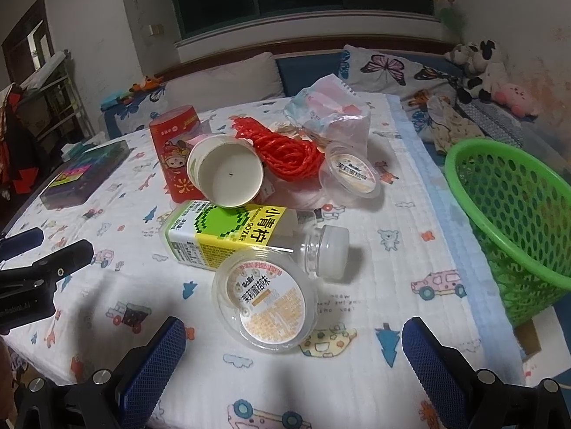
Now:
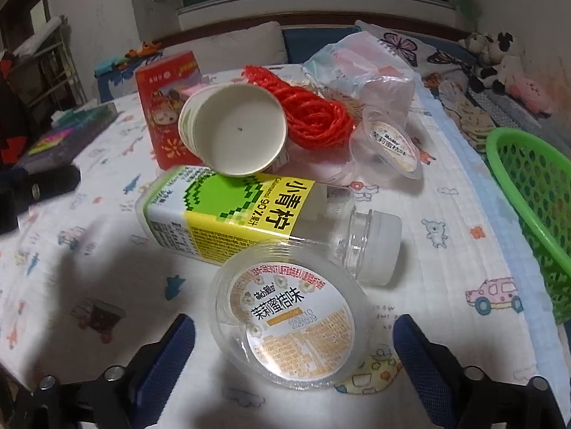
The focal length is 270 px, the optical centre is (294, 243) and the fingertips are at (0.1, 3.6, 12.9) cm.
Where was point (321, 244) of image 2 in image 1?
[288, 251]
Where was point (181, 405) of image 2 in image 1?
[193, 368]
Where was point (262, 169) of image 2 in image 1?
[248, 202]
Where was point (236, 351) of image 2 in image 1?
[233, 326]
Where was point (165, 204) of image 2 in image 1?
[181, 229]
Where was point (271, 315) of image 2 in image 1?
[253, 298]
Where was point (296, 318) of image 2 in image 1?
[268, 297]
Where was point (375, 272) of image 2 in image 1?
[329, 270]
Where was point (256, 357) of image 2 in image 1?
[246, 330]
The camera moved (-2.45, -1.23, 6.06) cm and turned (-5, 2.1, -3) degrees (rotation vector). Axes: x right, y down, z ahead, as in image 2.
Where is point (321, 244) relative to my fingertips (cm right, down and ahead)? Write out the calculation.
Same point in image 1: (288, 251)
Lens distortion: small
With the camera's turn undone = (288, 251) rotated by (5, -2.1, 3) degrees = (278, 227)
Disparity in x = 278 - 321 = -43 px
Pixels from centre = 278 - 294 = -16 px
Depth = (focal length · move right - pixels from centre · move ahead) / disparity = (270 · (-2.45) - (-16) · 6.06) / (-43) = (-661.5 - (-96.96)) / (-43) = -564.54 / (-43) = 13.1 cm
Right of the camera = (x - centre x) · depth / focal length = (321 - 294) · 13.1 / 270 = 1.3 cm
Down from the camera = (y - centre y) · depth / focal length = (244 - 243) · 13.1 / 270 = 0.0 cm
Offset = (right, down, depth) - fingertips = (1.3, 0.0, 13.1) - (0.1, 3.6, 12.9) = (1.2, -3.6, 0.2) cm
Would the fingertips close on that exact spot? no
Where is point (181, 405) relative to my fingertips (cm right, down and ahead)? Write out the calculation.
Same point in image 1: (193, 368)
Lens distortion: too large to triangulate
Depth by eye ≈ 11.5 cm
Right of the camera ≈ -6.0 cm
Down from the camera ≈ 8.6 cm
Offset = (right, down, depth) - fingertips = (-6.0, 8.6, 11.5) - (0.1, 3.6, 12.9) = (-6.1, 5.0, -1.4) cm
Would the fingertips close on that exact spot? no
